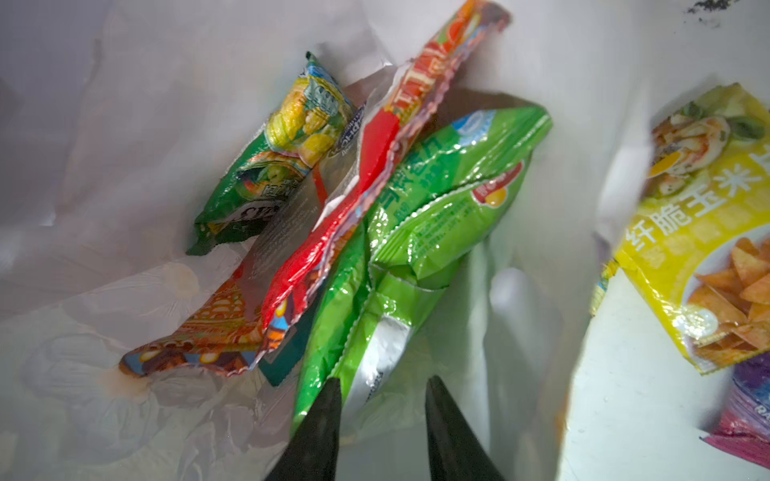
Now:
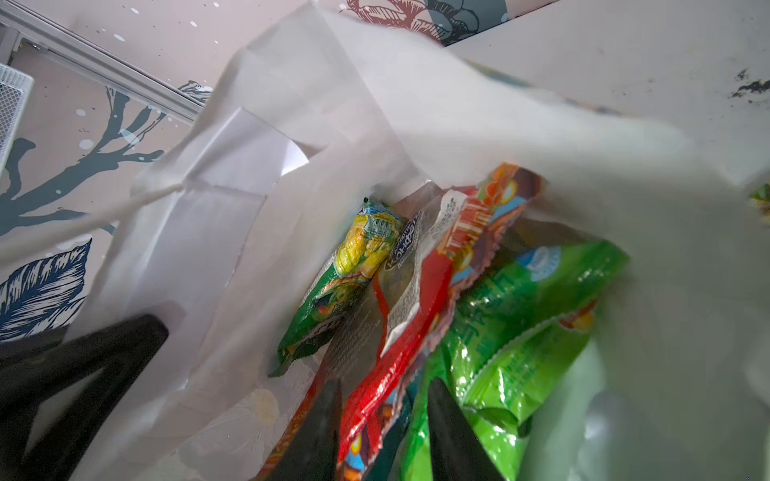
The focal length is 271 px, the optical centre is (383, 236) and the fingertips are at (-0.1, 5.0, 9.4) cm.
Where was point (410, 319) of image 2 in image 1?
[347, 192]
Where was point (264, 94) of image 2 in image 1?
out of view
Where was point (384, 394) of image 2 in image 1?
[314, 262]
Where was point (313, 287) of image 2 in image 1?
[239, 157]
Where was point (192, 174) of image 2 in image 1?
out of view
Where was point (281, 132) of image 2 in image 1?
out of view
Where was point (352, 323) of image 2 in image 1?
[287, 211]
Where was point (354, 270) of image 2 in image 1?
[290, 147]
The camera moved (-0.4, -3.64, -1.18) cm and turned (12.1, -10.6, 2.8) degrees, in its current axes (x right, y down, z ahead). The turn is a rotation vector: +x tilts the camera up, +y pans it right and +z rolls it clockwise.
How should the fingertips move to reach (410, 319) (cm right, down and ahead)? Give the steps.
In image 1: (347, 192)
Lens distortion: small, but non-square pixels can throw off triangulation
Depth by eye ≈ 13.0 cm
Right of the camera ≈ 1.3 cm
Down from the camera ≈ 3.7 cm
From the fingertips = (right, down, depth) - fingertips = (1.3, 3.7, 13.0) - (-0.1, 5.0, 9.4) = (1.4, -1.3, 3.6) cm
Would the fingertips close on that exact spot? no
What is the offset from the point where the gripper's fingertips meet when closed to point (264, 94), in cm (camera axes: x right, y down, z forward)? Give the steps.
In image 1: out of view, so can't triangulate
Depth by eye ≈ 8.5 cm
Right of the camera ≈ -3.8 cm
Down from the camera ≈ -4.2 cm
From the fingertips = (right, down, depth) - fingertips = (-3.8, -4.2, 8.5) - (-0.1, 5.0, 9.4) = (-3.7, -9.2, -0.9) cm
Would the fingertips close on that exact spot? no
